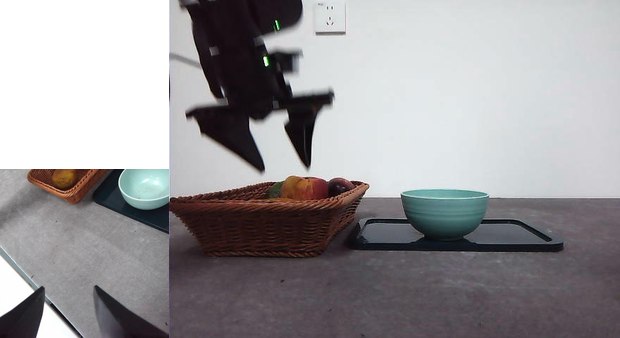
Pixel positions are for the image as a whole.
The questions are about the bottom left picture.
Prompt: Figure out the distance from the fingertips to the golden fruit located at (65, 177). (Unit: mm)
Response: roughly 380 mm

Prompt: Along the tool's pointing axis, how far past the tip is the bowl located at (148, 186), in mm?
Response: About 292 mm, forward only.

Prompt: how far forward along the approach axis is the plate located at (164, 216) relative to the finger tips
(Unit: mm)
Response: The plate located at (164, 216): 227 mm.

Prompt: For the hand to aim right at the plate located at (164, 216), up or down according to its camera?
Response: Go up.

